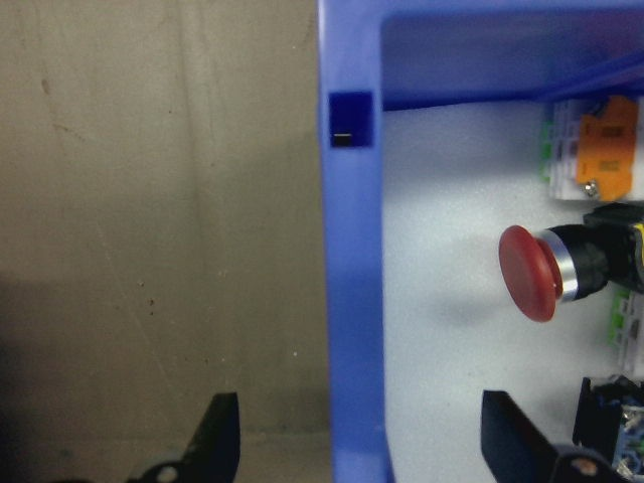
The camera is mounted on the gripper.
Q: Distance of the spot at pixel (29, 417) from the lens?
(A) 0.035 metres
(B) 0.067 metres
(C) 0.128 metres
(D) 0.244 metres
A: (D) 0.244 metres
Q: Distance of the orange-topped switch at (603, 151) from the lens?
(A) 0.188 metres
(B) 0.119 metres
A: (A) 0.188 metres
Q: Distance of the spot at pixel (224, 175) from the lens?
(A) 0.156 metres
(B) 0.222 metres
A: (B) 0.222 metres
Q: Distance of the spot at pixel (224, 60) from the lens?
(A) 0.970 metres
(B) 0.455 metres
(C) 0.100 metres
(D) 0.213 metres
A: (D) 0.213 metres
